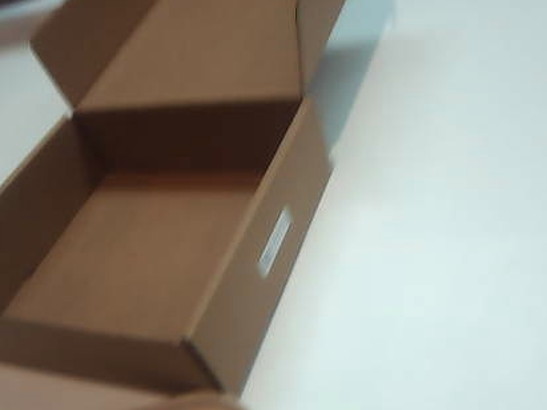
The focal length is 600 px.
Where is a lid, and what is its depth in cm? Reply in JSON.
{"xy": [184, 19], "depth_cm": 49.9}
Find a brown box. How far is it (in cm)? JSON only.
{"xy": [131, 256], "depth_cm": 41.9}
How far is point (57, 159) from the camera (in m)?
0.452
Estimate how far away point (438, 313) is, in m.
0.310
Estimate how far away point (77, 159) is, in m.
0.469
